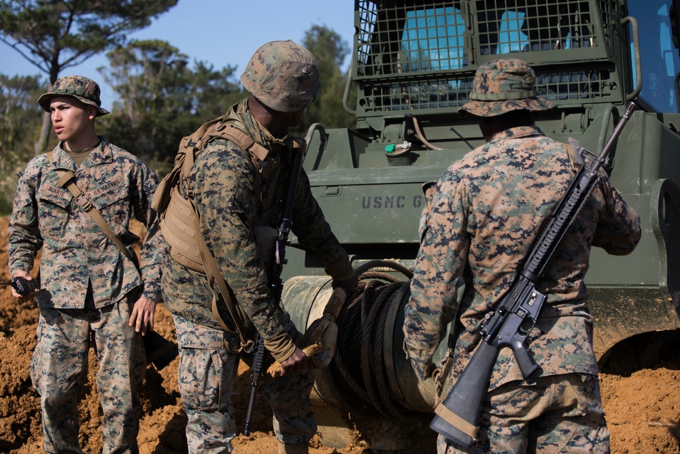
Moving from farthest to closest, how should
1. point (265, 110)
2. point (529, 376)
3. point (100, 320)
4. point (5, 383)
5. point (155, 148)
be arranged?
point (155, 148)
point (5, 383)
point (100, 320)
point (265, 110)
point (529, 376)

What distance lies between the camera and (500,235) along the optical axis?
2496 mm

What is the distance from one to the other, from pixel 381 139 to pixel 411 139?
0.59 ft

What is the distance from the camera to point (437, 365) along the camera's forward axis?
3.46 metres

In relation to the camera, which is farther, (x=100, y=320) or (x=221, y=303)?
(x=100, y=320)

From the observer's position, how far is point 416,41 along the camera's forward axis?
4.89 m

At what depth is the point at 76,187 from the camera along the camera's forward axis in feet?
12.1

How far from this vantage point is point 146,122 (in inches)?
872

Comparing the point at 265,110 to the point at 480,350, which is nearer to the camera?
the point at 480,350

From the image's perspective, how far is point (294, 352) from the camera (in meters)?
2.93

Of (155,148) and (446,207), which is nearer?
(446,207)

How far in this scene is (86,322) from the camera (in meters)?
3.70

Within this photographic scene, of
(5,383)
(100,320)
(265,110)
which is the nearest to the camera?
(265,110)

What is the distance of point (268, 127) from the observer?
3.04 m

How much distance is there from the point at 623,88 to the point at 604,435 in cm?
250

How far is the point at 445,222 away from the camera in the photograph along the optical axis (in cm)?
250

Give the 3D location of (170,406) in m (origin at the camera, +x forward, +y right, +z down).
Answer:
(4.63, -0.99, 1.05)

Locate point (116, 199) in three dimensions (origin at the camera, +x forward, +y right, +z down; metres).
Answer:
(3.75, -1.06, -0.13)

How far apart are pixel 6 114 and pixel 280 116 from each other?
16913 millimetres

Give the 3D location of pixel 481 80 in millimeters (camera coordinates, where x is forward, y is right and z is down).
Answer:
(2645, 470, -487)

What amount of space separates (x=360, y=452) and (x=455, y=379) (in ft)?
5.28

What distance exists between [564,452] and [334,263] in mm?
1317

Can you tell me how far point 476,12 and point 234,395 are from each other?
2.66m
